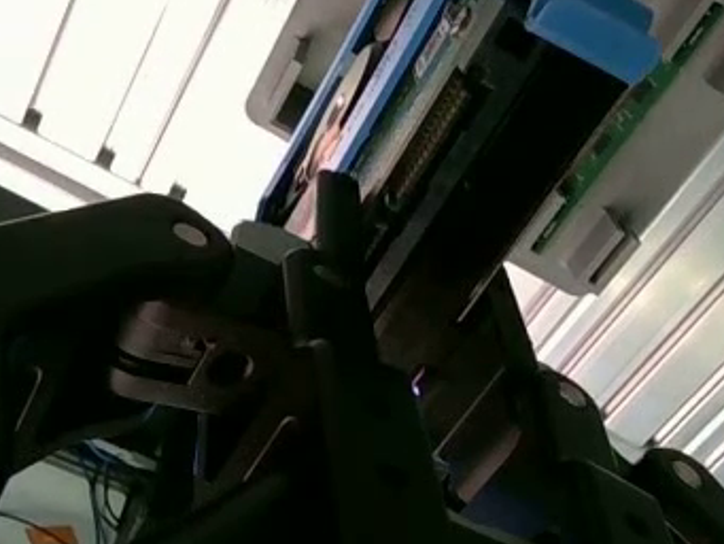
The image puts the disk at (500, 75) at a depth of one hundred twenty-nine millimetres.
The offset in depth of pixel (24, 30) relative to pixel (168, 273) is two hundred ninety-seven millimetres.
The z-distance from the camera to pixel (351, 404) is ninety-two millimetres.
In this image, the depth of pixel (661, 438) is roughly five hundred six millimetres.
